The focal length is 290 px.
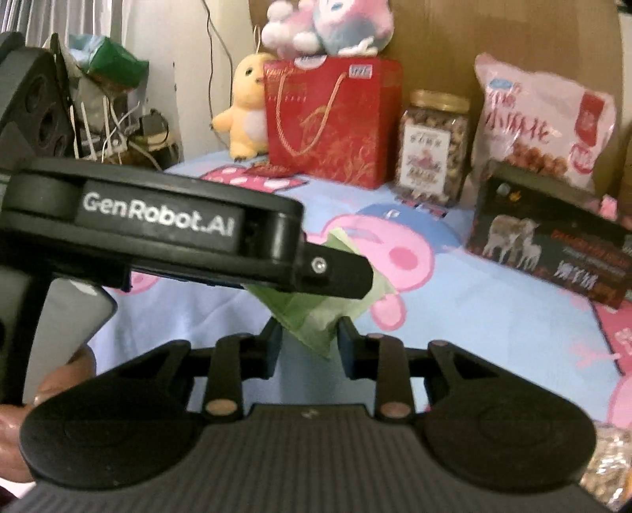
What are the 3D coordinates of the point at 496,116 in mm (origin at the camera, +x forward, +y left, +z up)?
(307, -254, 186)

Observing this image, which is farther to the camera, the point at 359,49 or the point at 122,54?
the point at 122,54

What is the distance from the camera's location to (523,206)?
0.691 feet

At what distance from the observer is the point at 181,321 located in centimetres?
19.8

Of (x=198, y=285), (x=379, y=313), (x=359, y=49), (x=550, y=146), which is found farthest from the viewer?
(x=359, y=49)

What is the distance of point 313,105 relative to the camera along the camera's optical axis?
39.7 centimetres

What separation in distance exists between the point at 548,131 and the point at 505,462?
408 millimetres

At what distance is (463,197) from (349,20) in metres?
0.305

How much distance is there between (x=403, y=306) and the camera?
0.206m

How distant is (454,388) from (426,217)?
30.8 cm

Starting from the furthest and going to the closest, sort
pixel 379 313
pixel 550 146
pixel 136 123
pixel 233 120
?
1. pixel 136 123
2. pixel 233 120
3. pixel 550 146
4. pixel 379 313

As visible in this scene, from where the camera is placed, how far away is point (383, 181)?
43.6 centimetres

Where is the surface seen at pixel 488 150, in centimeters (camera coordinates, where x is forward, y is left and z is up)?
(33.3, -24.7, 14.2)

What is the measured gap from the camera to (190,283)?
0.762 feet

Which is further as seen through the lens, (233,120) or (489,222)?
(233,120)

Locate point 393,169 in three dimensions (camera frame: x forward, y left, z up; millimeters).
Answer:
(453, -138, 137)

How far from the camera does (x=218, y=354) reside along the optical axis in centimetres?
8.1

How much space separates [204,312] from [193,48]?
70.5cm

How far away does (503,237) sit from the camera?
234 mm

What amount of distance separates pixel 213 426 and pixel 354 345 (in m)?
0.059

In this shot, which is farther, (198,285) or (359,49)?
(359,49)

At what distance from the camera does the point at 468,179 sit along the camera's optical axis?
1.227 feet

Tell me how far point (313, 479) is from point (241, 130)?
56.9 centimetres
